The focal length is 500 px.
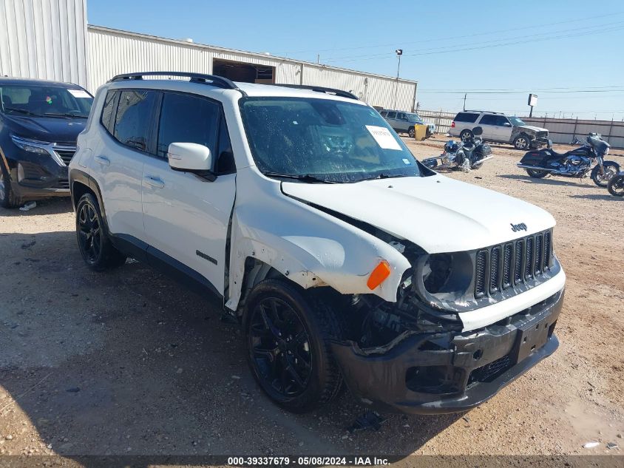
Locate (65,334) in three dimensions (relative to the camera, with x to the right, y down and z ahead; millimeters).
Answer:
(-1988, 810, 4001)

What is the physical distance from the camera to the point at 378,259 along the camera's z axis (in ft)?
8.11

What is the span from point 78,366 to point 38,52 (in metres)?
13.2

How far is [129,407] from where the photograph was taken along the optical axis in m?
3.12

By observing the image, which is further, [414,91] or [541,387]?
[414,91]

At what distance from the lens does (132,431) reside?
2.91 metres

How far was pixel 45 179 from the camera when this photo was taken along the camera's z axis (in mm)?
7464

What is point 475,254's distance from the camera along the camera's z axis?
105 inches

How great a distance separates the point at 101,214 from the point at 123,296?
0.85 metres

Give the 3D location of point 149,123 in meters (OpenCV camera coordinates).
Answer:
(-1.39, -0.94, 4.25)

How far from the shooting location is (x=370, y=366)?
2.52m

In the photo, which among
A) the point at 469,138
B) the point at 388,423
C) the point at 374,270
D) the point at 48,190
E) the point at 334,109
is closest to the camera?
the point at 374,270

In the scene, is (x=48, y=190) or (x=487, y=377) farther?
(x=48, y=190)

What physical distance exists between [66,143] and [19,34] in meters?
7.97

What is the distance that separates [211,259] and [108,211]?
1.83 meters

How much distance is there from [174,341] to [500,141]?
92.2ft

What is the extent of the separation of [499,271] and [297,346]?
1237 mm

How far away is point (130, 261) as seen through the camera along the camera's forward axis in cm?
571

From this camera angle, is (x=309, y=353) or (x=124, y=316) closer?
(x=309, y=353)

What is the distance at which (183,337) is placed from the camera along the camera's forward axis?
4.04 metres

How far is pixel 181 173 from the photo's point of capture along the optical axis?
12.2 feet

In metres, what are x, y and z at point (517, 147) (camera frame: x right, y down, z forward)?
(11.63, -4.91, 28.13)

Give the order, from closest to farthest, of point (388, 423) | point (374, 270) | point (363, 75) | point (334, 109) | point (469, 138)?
point (374, 270) → point (388, 423) → point (334, 109) → point (469, 138) → point (363, 75)
